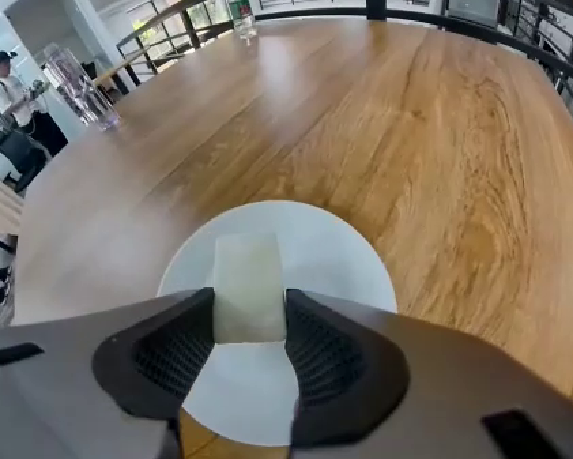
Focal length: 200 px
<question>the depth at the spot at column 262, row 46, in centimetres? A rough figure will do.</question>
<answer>36 centimetres</answer>
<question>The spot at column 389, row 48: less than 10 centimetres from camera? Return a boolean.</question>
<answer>false</answer>
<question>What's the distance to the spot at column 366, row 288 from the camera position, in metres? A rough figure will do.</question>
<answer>0.11 metres</answer>
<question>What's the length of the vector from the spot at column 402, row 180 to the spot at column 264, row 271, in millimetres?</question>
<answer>126 millimetres</answer>
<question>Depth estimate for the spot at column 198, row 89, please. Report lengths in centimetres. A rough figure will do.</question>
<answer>31 centimetres</answer>
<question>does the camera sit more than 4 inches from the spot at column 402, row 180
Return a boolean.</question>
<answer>true</answer>
